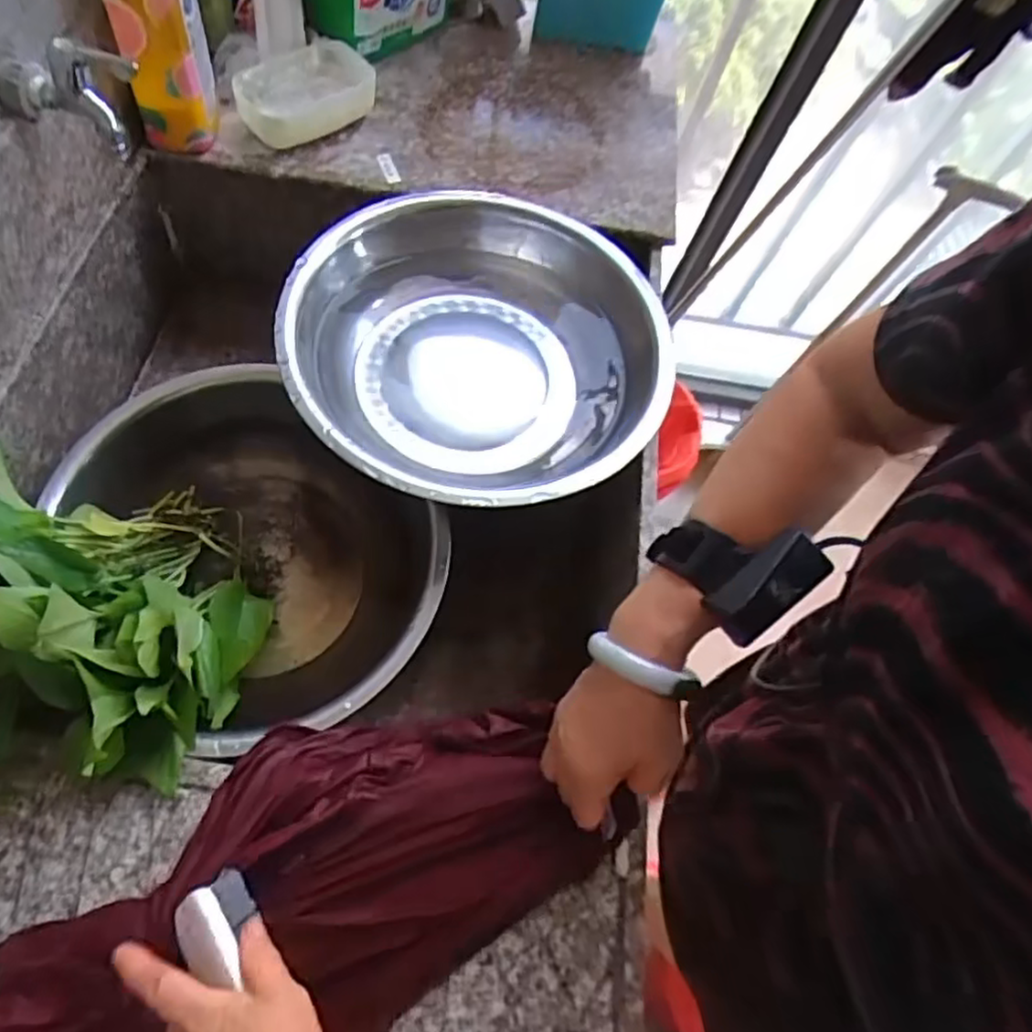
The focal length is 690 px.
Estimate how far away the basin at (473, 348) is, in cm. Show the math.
Edges: (274, 348), (675, 348)
True size ≈ 39.9 cm
Apparent size = 675 - 274 = 401 px
Depth = focal length · true size / apparent size = 690 · 39.9 / 401 = 68.7 cm
